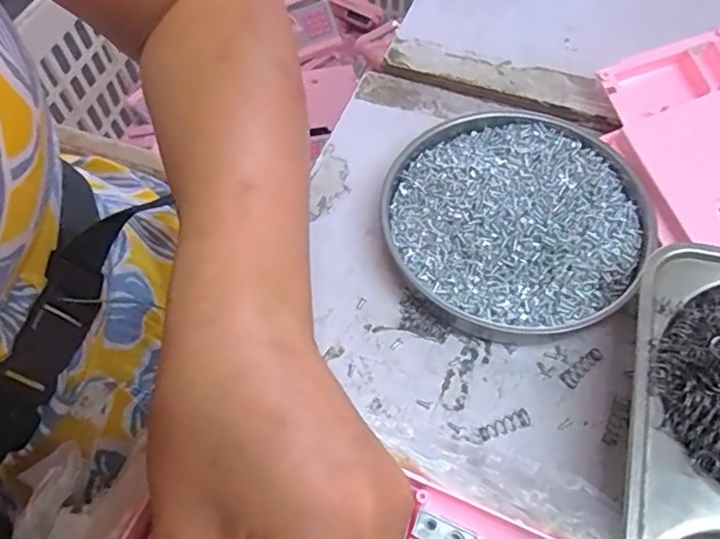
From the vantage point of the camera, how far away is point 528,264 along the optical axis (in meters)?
0.313

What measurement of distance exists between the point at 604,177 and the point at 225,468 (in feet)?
0.840

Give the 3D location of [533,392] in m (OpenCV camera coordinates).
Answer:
(0.083, 0.058, 0.291)

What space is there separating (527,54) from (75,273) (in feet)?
0.997

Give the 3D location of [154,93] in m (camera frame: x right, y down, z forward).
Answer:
(-0.095, -0.082, 0.280)

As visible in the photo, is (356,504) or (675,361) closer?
(356,504)

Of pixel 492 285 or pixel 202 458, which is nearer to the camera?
pixel 202 458

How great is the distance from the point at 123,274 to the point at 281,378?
0.221 meters

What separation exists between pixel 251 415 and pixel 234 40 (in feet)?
0.579

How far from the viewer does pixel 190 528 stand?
0.169 meters

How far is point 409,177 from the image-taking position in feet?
1.100

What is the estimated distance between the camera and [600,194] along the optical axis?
322 mm

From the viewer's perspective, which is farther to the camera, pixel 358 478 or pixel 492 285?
pixel 492 285

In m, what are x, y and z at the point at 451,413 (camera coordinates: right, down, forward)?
(0.043, 0.067, 0.285)

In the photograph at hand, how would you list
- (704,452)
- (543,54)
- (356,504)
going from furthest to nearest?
(543,54) > (704,452) > (356,504)

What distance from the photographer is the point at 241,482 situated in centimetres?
16.1

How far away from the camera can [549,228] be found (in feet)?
1.046

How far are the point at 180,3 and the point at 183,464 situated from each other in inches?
8.23

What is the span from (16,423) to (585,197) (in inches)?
12.08

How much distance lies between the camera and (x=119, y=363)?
348mm

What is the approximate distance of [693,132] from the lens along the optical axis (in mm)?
345

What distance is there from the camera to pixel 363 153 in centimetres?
36.2

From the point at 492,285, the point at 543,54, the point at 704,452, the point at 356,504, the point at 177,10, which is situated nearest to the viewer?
the point at 356,504
